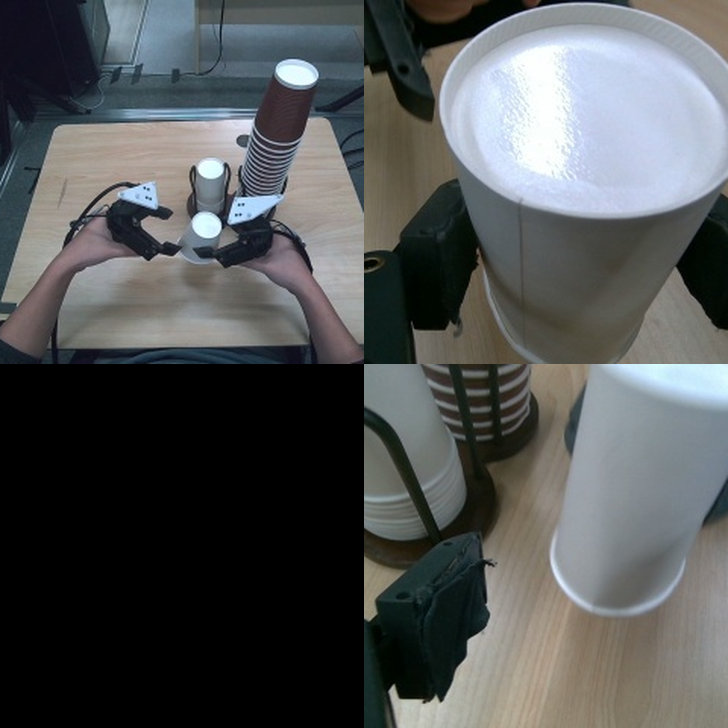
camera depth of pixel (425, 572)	78 mm
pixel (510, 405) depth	253 mm
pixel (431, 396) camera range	182 mm
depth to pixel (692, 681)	203 mm
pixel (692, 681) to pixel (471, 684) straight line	138 mm
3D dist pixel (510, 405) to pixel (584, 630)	175 mm
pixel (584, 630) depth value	216 mm
